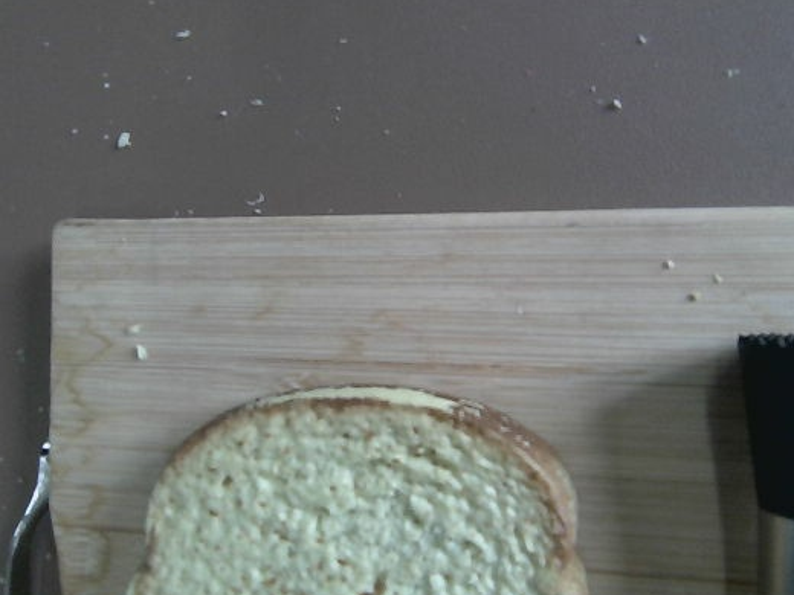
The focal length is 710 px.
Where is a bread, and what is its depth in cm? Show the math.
Location: (353, 524)
Edges: (147, 525), (574, 525)
Size in the image = 574 - 147 = 427 px
True size ≈ 10.2 cm
Distance from the camera = focal length × true size / size in the image = 710 × 10.2 / 427 = 17.0 cm
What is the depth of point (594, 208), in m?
0.19
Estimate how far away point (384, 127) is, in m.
0.20
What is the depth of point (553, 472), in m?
0.16
